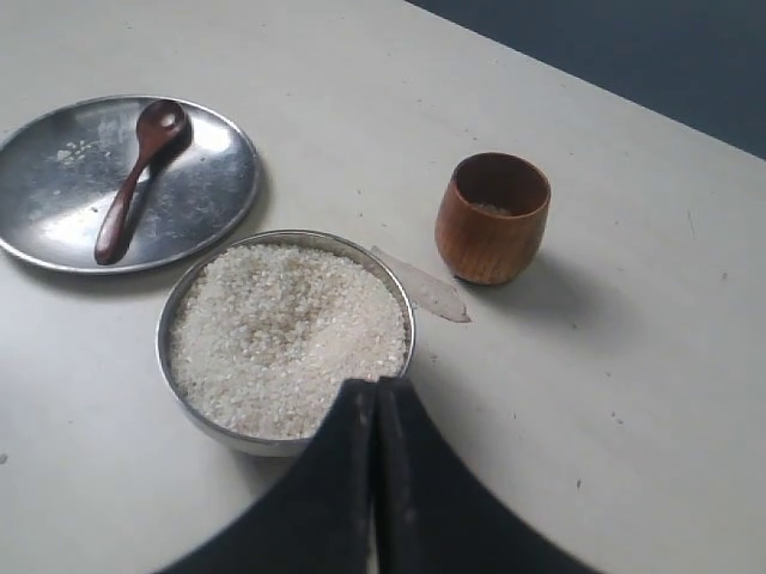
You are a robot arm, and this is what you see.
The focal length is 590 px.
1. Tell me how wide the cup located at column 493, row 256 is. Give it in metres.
0.070 metres.
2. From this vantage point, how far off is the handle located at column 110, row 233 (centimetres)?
42.4 centimetres.
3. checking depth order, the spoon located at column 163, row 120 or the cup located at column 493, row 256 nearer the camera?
The cup.
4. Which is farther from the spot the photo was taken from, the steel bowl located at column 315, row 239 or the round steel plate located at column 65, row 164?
The round steel plate.
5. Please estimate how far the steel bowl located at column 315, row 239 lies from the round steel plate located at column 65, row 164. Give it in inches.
9.7 inches.
